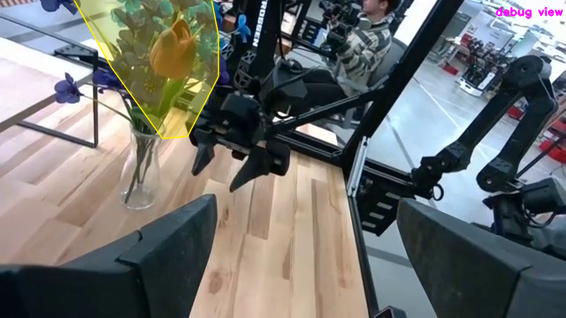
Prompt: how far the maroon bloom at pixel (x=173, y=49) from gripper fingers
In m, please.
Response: 0.232 m

